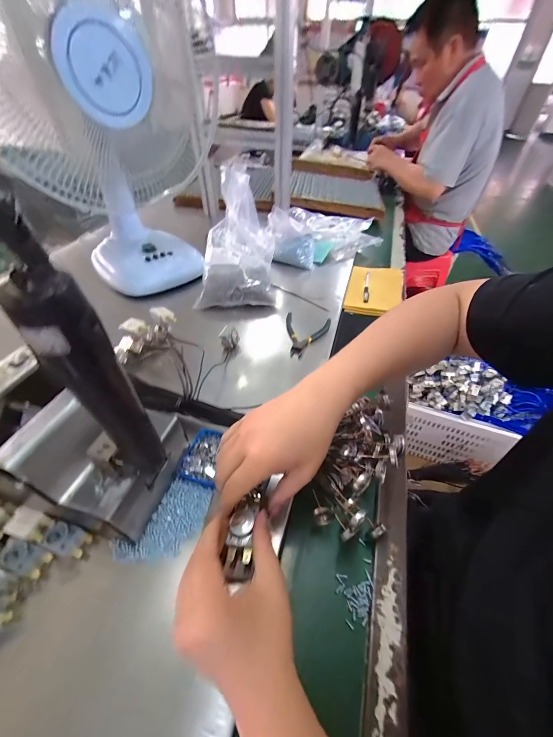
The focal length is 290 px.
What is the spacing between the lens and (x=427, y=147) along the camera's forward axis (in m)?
1.19

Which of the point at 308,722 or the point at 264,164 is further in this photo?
the point at 264,164

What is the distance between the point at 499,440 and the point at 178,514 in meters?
1.14

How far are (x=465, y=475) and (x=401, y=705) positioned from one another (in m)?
0.97

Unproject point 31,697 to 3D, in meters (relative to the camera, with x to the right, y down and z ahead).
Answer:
(-0.234, 0.316, 0.270)

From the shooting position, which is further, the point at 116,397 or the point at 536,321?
the point at 536,321

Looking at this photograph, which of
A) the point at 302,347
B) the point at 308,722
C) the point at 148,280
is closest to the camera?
the point at 308,722

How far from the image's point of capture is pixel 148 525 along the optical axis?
0.32 meters

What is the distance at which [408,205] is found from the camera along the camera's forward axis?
1511mm

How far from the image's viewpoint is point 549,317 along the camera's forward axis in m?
0.29

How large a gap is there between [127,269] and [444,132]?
123.5 cm

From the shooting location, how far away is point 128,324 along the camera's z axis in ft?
1.70

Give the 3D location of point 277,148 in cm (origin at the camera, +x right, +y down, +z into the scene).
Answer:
(0.4, -66.7, 93.2)

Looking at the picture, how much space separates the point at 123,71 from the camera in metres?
0.50

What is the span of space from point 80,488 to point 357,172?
1698 mm

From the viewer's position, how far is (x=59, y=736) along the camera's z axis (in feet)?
0.83

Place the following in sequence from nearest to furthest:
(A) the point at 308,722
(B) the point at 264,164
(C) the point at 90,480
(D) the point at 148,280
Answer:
(A) the point at 308,722 < (C) the point at 90,480 < (D) the point at 148,280 < (B) the point at 264,164

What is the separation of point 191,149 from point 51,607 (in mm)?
1175

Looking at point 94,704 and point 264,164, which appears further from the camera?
point 264,164

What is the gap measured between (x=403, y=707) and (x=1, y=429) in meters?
0.47

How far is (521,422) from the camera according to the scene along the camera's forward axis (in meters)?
1.01

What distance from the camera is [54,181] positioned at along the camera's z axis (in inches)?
23.38

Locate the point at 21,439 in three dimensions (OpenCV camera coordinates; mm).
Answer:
(-213, 61, 248)
